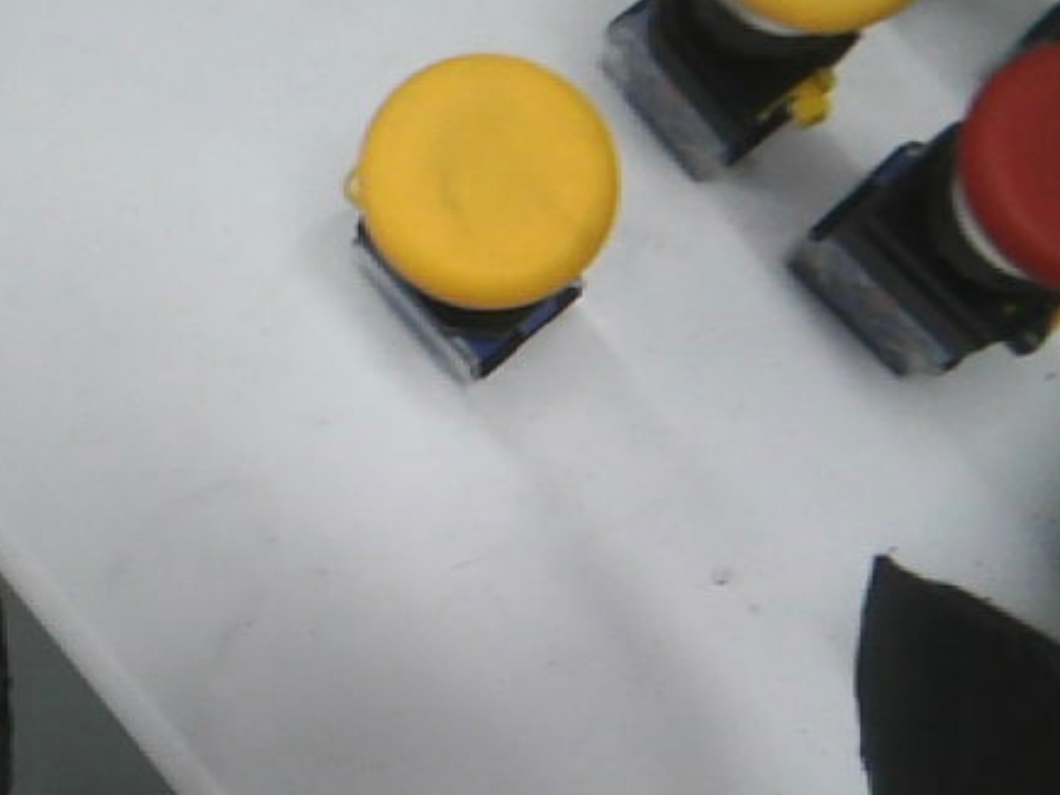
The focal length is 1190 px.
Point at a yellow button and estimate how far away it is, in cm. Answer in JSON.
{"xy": [488, 176], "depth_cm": 17.0}
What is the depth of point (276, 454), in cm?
23.8
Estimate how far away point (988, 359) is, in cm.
24.4
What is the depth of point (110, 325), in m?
0.240
